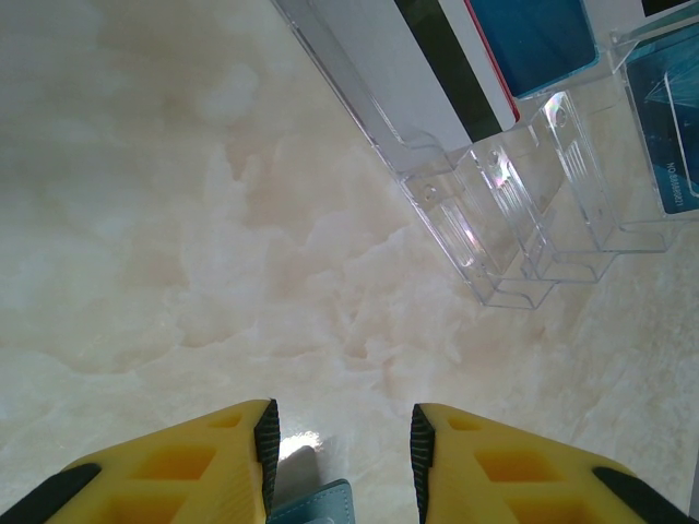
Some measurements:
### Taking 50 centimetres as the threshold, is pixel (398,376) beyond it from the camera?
Nope

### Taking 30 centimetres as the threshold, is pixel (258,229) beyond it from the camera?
Nope

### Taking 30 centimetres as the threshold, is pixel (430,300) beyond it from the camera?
Nope

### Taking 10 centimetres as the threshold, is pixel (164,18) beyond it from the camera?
Yep

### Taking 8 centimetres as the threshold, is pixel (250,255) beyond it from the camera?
Yep

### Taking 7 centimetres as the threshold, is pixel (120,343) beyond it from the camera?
Yep

